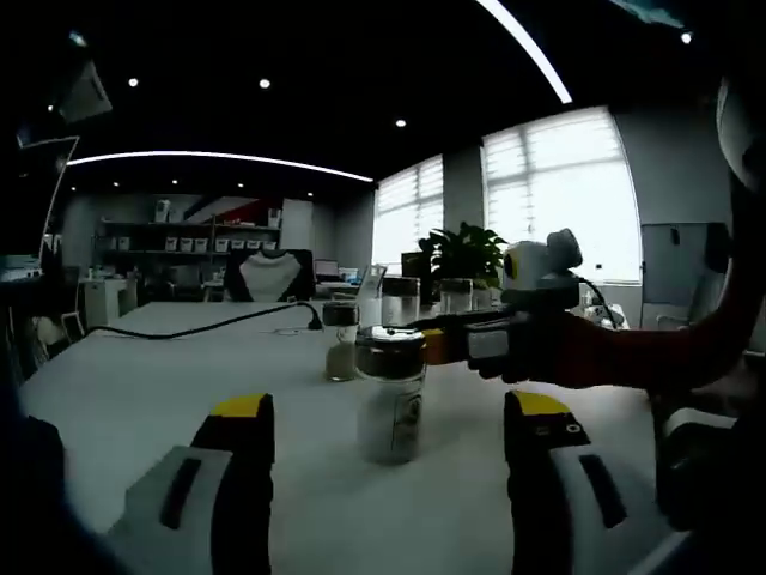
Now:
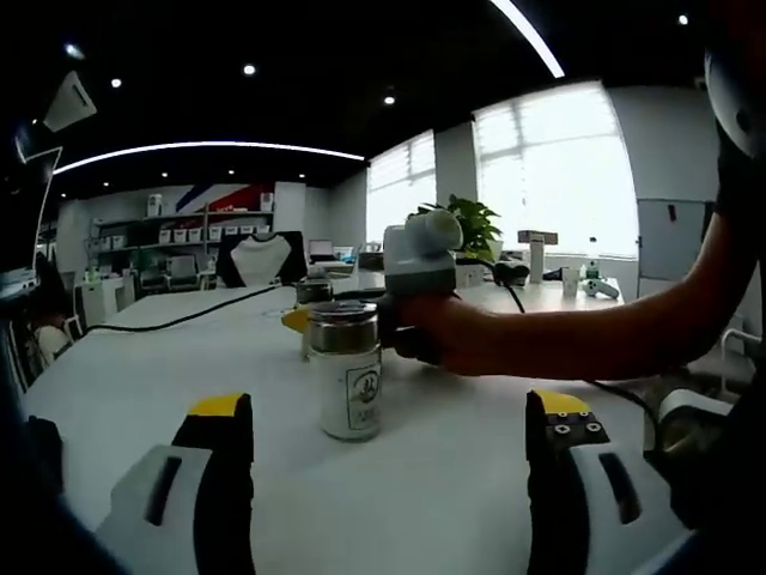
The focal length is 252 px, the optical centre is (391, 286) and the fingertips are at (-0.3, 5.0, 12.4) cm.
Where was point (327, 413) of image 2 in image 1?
[365, 437]
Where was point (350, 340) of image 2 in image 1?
[399, 366]
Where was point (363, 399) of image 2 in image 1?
[408, 423]
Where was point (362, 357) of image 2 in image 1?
[409, 382]
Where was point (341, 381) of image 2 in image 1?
[388, 405]
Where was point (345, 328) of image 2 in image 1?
[393, 354]
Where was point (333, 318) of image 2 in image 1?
[382, 343]
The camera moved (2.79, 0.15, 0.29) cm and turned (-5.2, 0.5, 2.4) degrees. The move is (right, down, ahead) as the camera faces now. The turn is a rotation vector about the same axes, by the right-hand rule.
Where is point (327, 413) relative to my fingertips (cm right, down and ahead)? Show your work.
Same point in image 1: (365, 437)
Lens distortion: too large to triangulate
Depth: about 14.3 cm
Right of the camera: about -4.1 cm
Down from the camera: about 8.2 cm
From the fingertips = (right, down, depth) - fingertips = (-4.1, 8.2, 14.3) - (-0.3, 5.0, 12.4) = (-3.8, 3.2, 1.9) cm
Between the fingers? no
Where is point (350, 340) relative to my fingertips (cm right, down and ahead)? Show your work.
Same point in image 1: (399, 366)
Lens distortion: small
Corrected for the turn = (399, 366) rotated by (5.2, -0.5, -2.4) degrees = (399, 341)
Disparity in x = 399 - 350 = 49 px
Pixels from centre = 399 - 391 = 8 px
Depth = (focal length * move right - pixels from centre * move ahead) / disparity = (252 * 2.79 - 8 * 0.29) / 49 = (703.08 - 2.32) / 49 = 700.76 / 49 = 14.3 cm
Right of the camera: about -2.4 cm
Down from the camera: about 3.2 cm
From the fingertips = (right, down, depth) - fingertips = (-2.4, 3.2, 14.3) - (-0.3, 5.0, 12.4) = (-2.1, -1.8, 1.9) cm
Between the fingers? no
